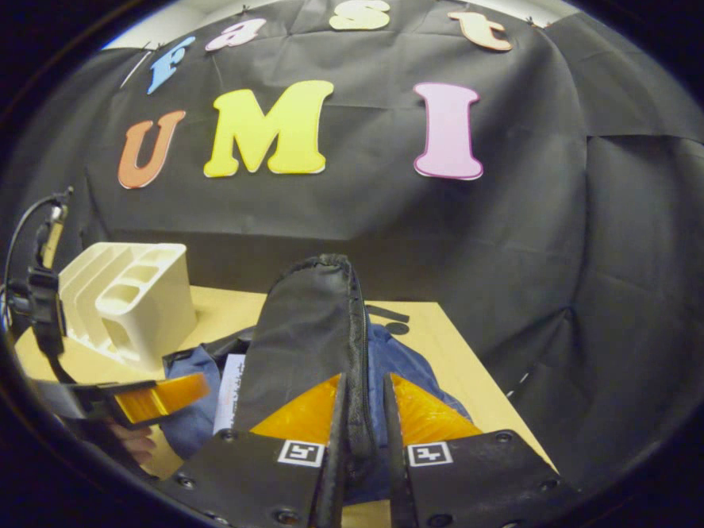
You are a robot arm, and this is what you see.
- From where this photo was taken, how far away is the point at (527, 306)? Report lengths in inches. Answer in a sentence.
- Measured from the camera, the point at (527, 306) is 23.5 inches away.
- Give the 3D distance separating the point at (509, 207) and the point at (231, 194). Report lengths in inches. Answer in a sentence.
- The vector from the point at (509, 207) to the point at (231, 194) has a length of 27.7 inches.
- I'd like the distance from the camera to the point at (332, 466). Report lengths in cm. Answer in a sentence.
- In camera coordinates, the point at (332, 466) has a depth of 5.5 centimetres.
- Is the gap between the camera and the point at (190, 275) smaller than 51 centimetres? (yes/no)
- no
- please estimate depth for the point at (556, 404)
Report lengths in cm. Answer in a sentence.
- The estimated depth of the point at (556, 404) from the camera is 49.3 centimetres.
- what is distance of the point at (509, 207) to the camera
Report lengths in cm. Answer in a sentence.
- The distance between the lens and the point at (509, 207) is 55.0 centimetres.
